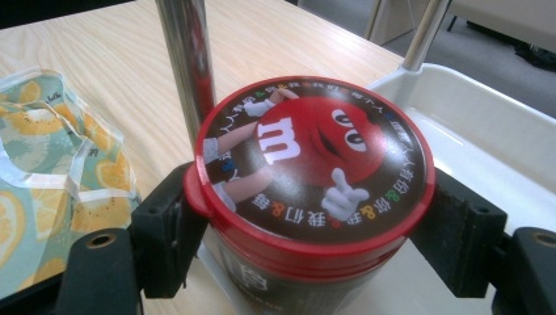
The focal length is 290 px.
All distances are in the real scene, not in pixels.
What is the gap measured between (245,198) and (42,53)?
38.4 cm

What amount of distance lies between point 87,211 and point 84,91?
18.2cm

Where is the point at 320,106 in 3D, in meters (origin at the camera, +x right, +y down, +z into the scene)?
(0.013, -0.015, 0.087)

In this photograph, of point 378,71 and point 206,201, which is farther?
point 378,71

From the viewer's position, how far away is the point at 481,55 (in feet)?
5.973

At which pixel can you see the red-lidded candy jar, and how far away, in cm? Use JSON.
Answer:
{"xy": [308, 197], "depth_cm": 6.8}

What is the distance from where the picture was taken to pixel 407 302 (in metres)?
0.165

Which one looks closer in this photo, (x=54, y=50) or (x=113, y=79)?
(x=113, y=79)

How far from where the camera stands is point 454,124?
0.715ft

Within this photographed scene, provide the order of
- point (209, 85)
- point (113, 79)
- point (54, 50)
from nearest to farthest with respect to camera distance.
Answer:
point (209, 85) < point (113, 79) < point (54, 50)

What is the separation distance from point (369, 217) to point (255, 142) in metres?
0.034

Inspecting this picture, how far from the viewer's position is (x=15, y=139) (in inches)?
8.09

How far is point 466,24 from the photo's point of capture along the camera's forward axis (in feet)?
6.958

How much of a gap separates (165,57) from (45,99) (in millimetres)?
130

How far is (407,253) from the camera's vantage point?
0.183 m

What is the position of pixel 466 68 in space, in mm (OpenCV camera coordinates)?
(1137, -533, 1705)

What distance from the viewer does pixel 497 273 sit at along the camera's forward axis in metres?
0.067

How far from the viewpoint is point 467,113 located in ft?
0.683
